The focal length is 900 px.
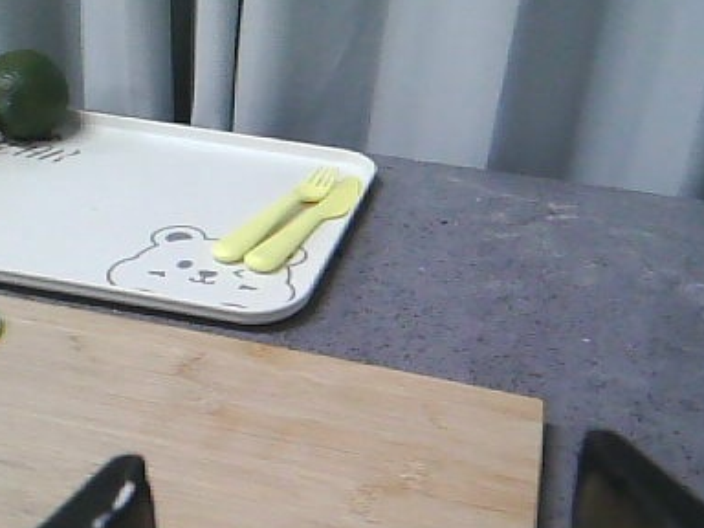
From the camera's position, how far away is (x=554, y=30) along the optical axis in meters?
0.716

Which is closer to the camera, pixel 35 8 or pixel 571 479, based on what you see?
pixel 571 479

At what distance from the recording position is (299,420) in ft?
1.347

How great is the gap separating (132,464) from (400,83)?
0.689 m

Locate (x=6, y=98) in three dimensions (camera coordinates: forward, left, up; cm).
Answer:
(68.5, 26.1, 12.5)

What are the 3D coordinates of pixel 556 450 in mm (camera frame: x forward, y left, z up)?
(429, -97, -88)

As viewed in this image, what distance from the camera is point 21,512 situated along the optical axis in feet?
1.152

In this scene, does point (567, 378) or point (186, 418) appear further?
point (567, 378)

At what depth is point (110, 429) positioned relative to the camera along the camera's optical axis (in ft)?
1.303

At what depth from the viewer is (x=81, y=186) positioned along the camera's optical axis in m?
0.654

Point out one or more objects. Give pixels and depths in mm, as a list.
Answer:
- white rectangular bear-marked tray (48, 213): 610 mm
- bare wooden cutting board (250, 486): 371 mm

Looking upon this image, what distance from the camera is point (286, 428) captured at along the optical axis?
1.333 ft

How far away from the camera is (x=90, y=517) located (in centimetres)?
9.4

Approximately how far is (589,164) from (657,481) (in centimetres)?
70.6

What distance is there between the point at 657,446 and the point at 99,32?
58.4cm

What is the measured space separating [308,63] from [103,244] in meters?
0.276

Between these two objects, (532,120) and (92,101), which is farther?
(92,101)

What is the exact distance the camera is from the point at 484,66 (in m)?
0.723
